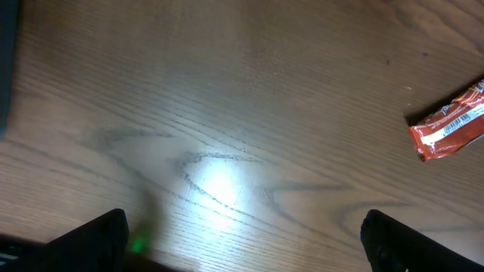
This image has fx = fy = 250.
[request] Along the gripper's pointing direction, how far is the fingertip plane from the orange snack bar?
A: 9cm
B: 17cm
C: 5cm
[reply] B
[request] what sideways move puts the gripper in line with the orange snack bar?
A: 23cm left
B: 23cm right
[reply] B
